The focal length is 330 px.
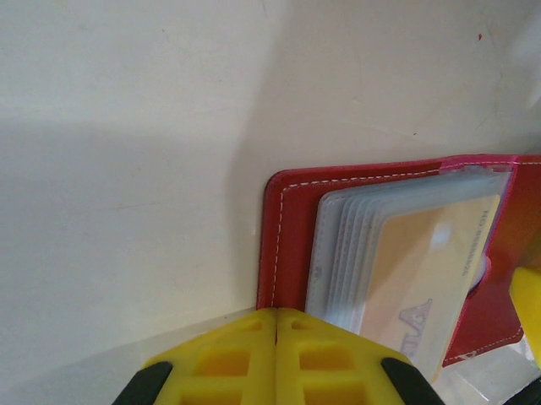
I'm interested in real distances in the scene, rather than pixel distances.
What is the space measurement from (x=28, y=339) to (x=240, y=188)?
0.05m

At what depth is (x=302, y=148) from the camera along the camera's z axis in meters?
0.08

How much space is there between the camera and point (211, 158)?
6.8 cm

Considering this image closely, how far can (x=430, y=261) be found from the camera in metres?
0.10

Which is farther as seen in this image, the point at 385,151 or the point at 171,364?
the point at 385,151

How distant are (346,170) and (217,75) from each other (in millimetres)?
39

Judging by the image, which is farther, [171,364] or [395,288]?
[395,288]

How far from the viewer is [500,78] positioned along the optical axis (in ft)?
0.35

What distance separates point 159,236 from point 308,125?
0.04 m

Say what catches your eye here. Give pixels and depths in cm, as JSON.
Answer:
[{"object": "tan credit card", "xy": [427, 270], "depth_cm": 9.8}]

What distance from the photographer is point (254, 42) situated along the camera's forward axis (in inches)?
2.49

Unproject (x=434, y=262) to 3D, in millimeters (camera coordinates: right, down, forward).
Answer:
(48, 18, 98)

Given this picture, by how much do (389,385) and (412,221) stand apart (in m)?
0.04

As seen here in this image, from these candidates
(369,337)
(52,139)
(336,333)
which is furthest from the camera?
(369,337)

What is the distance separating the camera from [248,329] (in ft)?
0.26

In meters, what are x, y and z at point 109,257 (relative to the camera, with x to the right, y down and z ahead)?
(-0.032, 0.011, 0.065)

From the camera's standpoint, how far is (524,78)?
11.3 cm

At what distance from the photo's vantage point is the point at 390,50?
80 millimetres
